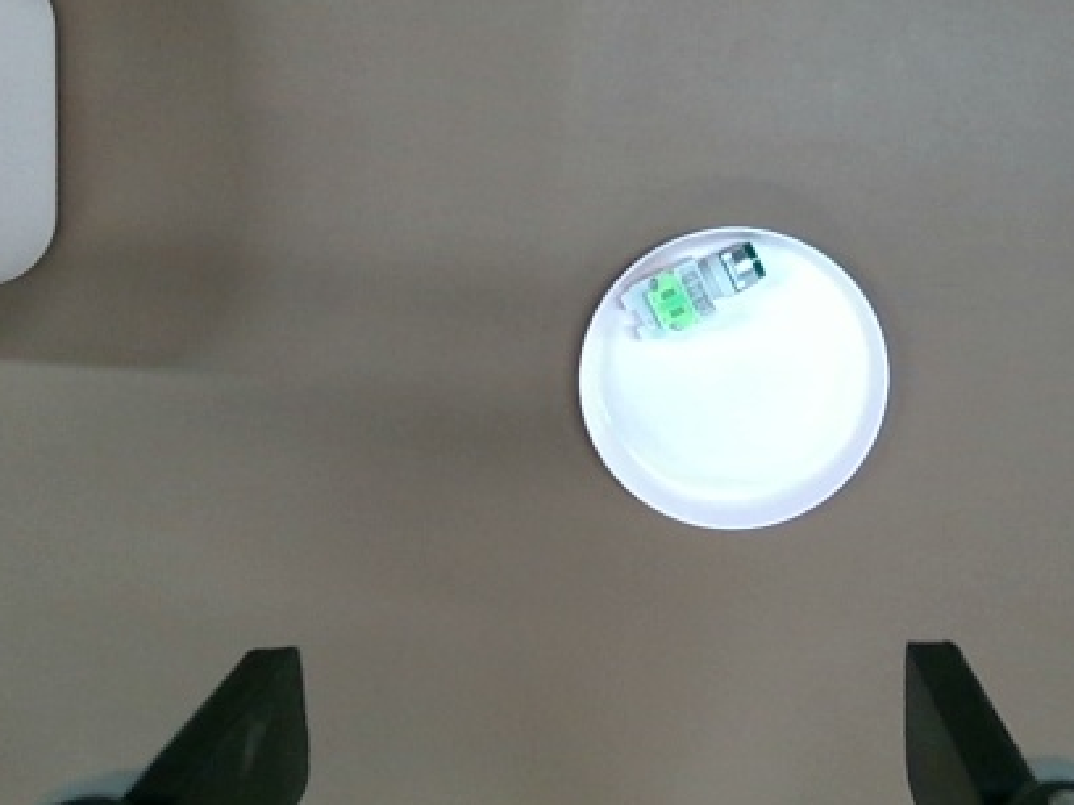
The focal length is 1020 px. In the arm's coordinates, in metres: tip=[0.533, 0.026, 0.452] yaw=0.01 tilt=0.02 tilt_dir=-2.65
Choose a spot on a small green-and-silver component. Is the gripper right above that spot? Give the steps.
Small green-and-silver component: pixel (693, 298)
Spot straight below the gripper: (661, 302)
Offset right in the picture ≈ 0.018 m
Offset up in the picture ≈ 0.002 m
Picture right, in the arm's axes = (cos(yaw), sin(yaw)) = (cos(0.01), sin(0.01)) = (1.000, 0.010)
Picture up, in the arm's axes = (-sin(yaw), cos(yaw)) = (-0.010, 1.000)
Move = offset right × picture right + offset up × picture up = 0.018 × (1.000, 0.010) + 0.002 × (-0.010, 1.000) = (0.018, 0.002) m
Target = tip + move = (0.533, 0.026) + (0.018, 0.002) = (0.551, 0.028) m
Distance to move = √(0.018² + 0.002²) = 0.018 m
Lined up (within 0.02 m)? 0.018 < 0.02, so yes
